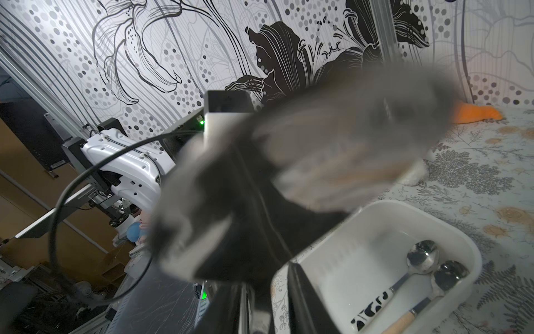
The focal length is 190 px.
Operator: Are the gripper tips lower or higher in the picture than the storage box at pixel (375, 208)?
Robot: lower
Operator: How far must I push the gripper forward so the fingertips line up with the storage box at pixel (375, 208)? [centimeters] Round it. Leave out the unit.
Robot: 22
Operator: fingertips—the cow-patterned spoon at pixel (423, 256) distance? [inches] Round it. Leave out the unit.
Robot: 13
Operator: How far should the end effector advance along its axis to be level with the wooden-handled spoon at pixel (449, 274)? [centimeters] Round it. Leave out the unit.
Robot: 11
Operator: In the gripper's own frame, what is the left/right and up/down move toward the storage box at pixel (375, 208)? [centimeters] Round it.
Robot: right: 21, down: 13
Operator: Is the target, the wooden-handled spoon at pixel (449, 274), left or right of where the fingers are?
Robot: right
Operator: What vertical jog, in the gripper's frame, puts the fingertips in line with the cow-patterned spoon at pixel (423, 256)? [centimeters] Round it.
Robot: down: 16
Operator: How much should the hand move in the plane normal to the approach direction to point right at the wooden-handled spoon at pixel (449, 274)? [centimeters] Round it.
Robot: right: 25, down: 15
